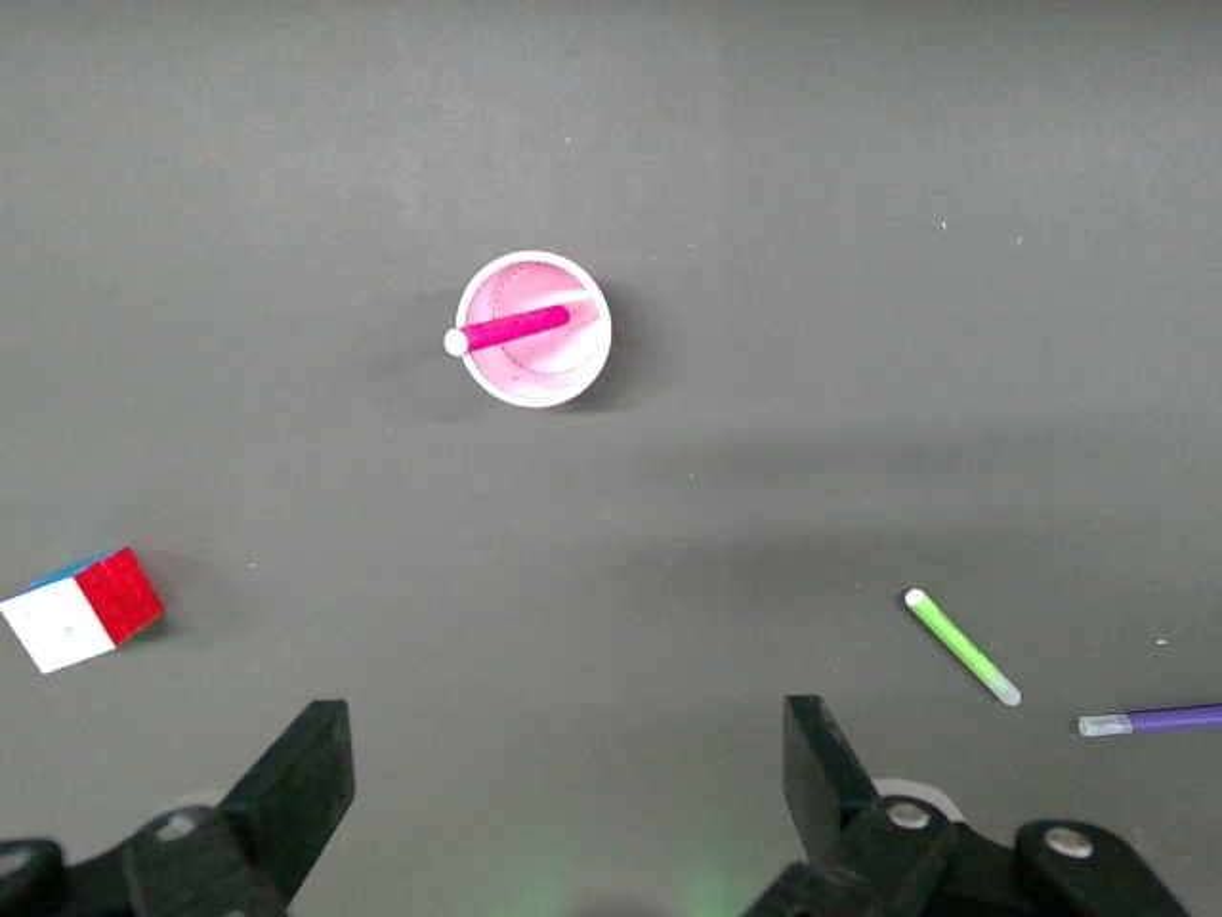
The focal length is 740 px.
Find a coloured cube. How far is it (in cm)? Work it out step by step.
Pixel: (83, 610)
Opposite edges: (61, 572), (105, 650)
Apparent size = √((105 − 61)² + (650 − 572)²) = 90 px
True size ≈ 6.4 cm
Depth = focal length × true size / apparent size = 740 × 6.4 / 90 = 52.6 cm
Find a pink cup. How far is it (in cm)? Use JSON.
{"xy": [545, 367], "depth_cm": 52.5}
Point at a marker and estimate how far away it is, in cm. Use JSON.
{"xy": [919, 602], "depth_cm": 56.5}
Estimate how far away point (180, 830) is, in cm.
10.4
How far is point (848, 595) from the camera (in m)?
0.58
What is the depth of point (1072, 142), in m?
0.49
